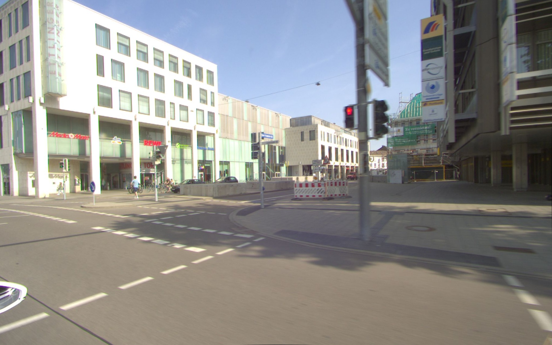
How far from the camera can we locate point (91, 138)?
33.6m

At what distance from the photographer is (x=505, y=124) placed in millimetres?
11455

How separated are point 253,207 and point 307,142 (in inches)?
2413

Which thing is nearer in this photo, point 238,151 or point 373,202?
point 373,202

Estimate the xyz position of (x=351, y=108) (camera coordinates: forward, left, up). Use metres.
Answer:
(7.04, -1.87, 1.65)

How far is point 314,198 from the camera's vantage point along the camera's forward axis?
1843 centimetres

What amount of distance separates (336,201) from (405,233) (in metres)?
8.11

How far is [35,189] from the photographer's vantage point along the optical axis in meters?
33.5

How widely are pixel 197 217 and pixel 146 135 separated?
36464 millimetres

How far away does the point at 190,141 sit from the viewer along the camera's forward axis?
49958 millimetres

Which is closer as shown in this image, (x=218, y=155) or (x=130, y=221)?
(x=130, y=221)

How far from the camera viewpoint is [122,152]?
39831mm

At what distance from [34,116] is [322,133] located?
5880cm

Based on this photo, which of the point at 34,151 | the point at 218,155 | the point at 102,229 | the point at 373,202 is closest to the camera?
the point at 102,229

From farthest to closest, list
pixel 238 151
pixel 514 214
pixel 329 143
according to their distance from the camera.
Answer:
pixel 329 143, pixel 238 151, pixel 514 214

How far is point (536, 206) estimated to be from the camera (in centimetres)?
1149

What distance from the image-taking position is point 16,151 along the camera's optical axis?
105 ft

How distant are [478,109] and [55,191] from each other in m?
43.5

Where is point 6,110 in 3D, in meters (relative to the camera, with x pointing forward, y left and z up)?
(32.83, 31.36, 7.50)

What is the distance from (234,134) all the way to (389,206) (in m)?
50.2

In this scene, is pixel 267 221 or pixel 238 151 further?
pixel 238 151

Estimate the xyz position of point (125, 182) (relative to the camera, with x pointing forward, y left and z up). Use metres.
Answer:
(46.20, 24.76, -0.67)

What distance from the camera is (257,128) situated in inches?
2635
